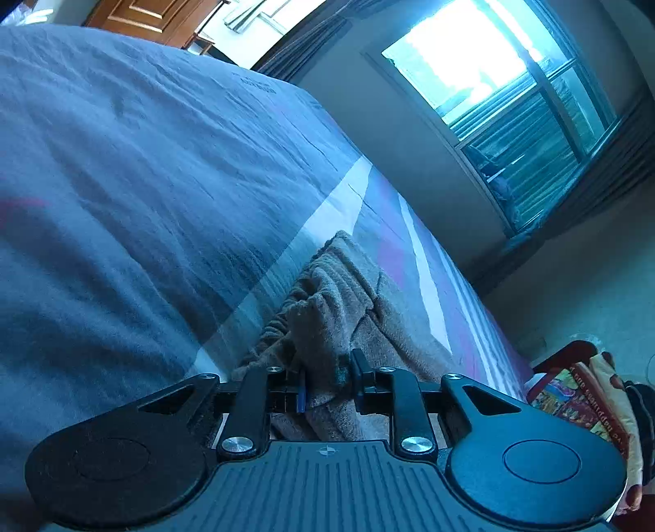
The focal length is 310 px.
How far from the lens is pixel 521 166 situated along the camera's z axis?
1704mm

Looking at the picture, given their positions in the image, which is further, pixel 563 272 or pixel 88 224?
pixel 563 272

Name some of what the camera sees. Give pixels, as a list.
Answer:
- pants (327, 310)

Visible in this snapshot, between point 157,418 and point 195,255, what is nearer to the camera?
point 157,418

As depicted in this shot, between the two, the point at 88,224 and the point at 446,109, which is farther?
the point at 446,109

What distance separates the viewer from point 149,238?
5.07 inches

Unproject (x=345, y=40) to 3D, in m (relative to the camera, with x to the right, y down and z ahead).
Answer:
(0.072, -1.334, 1.286)

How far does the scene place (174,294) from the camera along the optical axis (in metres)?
0.128

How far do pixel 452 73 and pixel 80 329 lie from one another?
2.091 m

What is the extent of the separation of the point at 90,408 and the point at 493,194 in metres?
2.117

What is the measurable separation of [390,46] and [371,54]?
0.170m

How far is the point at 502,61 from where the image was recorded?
1.376 m

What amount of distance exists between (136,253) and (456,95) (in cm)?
203.2

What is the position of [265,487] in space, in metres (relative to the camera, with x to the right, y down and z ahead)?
(-0.013, 0.039, 0.046)

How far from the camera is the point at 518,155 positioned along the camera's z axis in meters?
1.675

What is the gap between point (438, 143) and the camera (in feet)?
5.069

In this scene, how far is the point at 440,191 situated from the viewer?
1.676 meters

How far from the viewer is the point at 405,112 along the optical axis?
1.473m
